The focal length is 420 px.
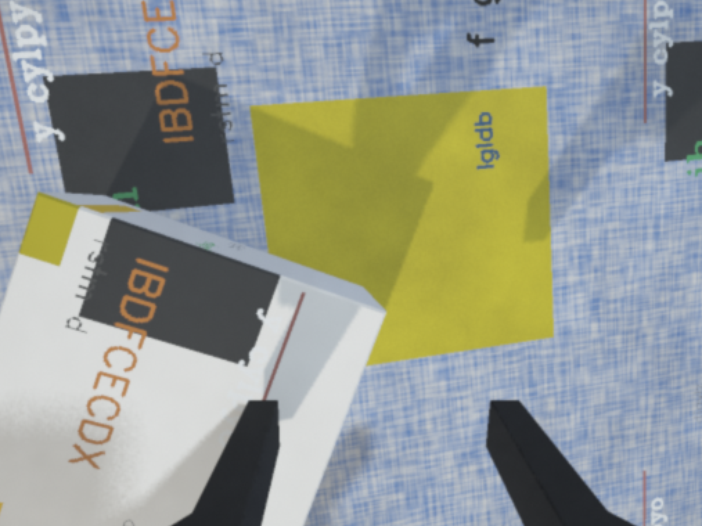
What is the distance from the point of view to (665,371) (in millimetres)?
187

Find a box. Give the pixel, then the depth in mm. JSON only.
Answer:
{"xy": [161, 367], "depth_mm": 114}

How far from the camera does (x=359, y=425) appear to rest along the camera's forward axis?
0.554 ft

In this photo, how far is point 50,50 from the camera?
13.6 centimetres

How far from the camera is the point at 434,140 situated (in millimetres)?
158

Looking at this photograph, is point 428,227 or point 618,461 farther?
point 618,461

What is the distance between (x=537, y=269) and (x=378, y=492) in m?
0.112

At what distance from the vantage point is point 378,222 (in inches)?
6.27

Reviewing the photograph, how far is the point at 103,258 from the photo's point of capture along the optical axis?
0.109 m

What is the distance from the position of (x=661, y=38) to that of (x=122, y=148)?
8.15 inches

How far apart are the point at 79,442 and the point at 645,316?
213 millimetres

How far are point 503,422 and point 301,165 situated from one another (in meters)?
0.105

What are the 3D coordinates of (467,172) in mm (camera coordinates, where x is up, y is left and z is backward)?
(35, -45, -162)

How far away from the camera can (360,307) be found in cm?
12.0

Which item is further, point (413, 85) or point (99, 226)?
point (413, 85)

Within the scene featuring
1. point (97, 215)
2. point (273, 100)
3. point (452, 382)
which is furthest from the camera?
point (452, 382)

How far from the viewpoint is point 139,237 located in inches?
4.30

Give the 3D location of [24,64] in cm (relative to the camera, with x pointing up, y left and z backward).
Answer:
(6.4, 10.5, -13.6)
